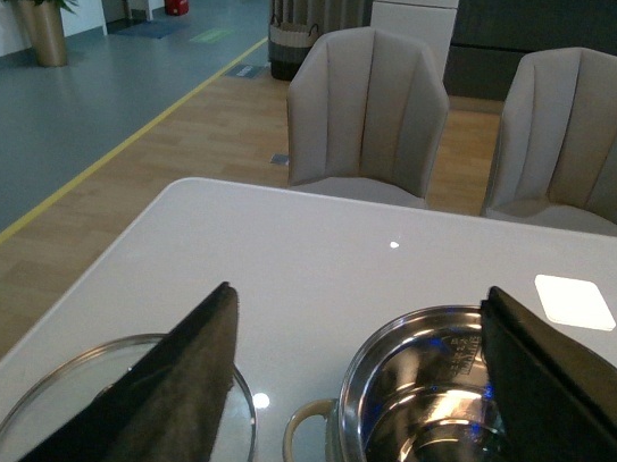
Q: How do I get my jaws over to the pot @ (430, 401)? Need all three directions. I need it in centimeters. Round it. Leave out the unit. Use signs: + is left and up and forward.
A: [-9, -28, +18]
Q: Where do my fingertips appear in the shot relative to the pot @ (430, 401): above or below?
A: above
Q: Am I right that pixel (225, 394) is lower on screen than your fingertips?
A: yes
